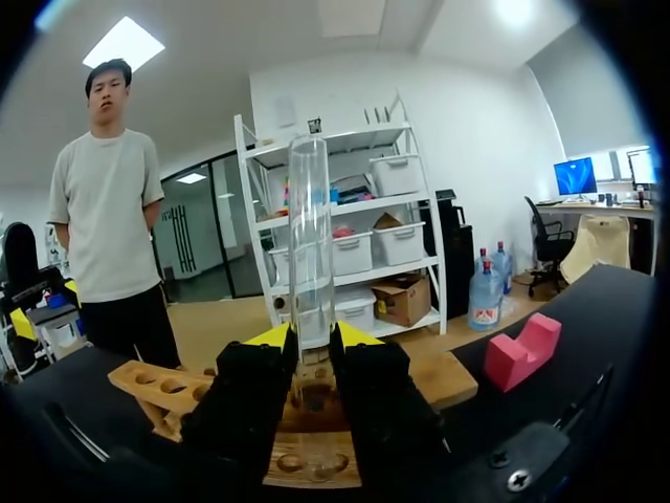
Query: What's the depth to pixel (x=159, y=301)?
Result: 605 millimeters
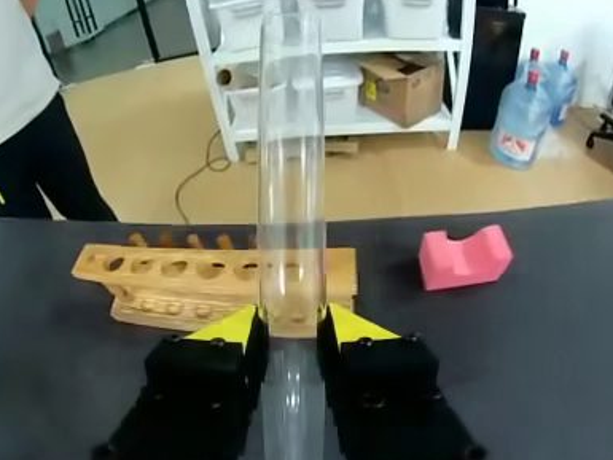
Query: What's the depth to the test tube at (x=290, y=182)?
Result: 110 millimeters
